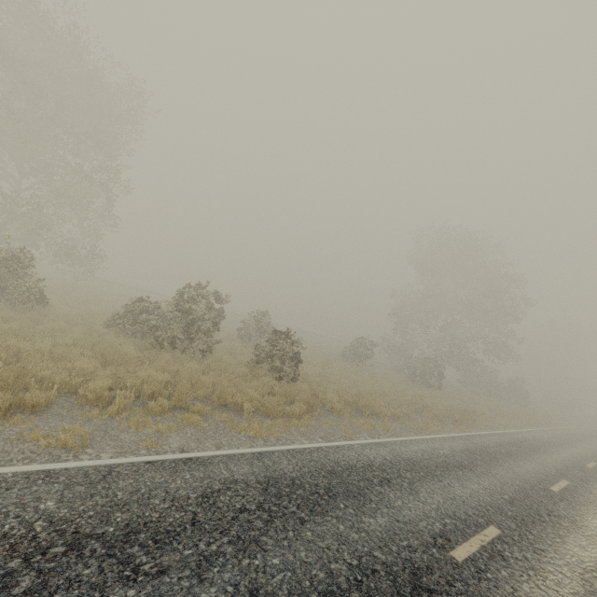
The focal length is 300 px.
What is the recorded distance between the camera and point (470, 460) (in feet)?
32.2

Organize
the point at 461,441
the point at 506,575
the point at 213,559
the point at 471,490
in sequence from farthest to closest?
the point at 461,441 → the point at 471,490 → the point at 506,575 → the point at 213,559

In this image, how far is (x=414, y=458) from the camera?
8586mm

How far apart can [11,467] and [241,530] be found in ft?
10.6

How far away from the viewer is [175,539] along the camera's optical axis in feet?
11.7

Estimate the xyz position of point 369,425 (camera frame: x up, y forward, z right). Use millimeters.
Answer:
(-4706, 11031, 2637)

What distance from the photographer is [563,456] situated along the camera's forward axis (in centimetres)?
1442

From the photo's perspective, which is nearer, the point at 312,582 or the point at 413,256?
the point at 312,582

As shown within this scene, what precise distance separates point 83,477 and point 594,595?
809 centimetres

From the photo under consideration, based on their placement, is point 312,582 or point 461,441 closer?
point 312,582

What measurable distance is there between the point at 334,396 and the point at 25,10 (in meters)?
27.7

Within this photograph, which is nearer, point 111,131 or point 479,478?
point 479,478

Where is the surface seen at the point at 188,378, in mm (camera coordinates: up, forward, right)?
(-2574, 9633, -3537)

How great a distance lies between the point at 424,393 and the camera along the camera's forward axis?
21.4m

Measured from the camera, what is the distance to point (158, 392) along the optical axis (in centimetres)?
796

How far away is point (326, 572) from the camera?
3697 mm

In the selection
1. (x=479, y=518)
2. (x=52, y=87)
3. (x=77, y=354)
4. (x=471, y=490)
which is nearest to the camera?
(x=479, y=518)

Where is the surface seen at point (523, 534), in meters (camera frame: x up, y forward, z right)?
(-4.73, 6.00, 4.53)

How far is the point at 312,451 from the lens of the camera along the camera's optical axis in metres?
7.25

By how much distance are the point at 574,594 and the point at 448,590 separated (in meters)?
2.50

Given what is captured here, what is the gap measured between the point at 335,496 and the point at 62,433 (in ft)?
16.7
